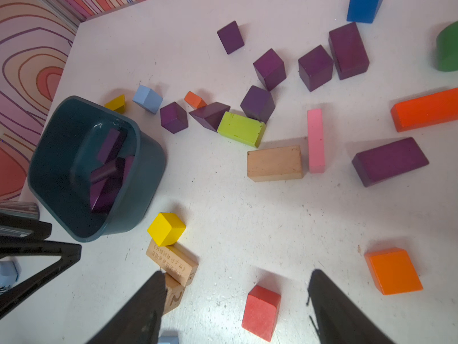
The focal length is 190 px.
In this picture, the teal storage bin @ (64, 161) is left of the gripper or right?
left
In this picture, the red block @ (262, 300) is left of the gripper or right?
right
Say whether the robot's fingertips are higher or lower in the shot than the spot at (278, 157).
lower
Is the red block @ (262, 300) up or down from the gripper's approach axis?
down
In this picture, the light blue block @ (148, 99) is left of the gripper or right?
left
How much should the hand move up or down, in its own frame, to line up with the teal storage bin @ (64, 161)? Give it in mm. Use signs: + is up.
-65
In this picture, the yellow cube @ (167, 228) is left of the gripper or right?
left
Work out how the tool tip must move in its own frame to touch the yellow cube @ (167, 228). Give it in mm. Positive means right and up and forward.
[-92, -85, 129]
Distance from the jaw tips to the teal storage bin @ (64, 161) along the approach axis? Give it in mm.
281
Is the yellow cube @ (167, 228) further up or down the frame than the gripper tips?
up
